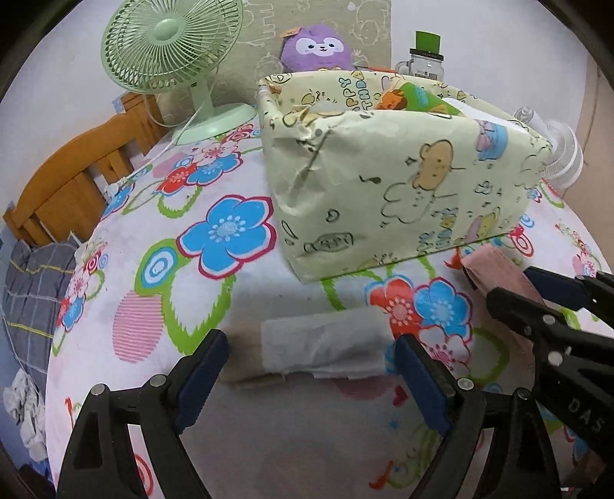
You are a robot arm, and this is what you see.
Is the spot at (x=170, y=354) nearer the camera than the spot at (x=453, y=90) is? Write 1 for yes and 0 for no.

1

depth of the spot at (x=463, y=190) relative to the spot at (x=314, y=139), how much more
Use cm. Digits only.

3.3

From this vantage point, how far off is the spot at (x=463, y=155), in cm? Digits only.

7.8

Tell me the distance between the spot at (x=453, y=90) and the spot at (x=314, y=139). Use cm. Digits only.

22.3

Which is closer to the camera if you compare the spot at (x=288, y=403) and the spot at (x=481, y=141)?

spot at (x=481, y=141)

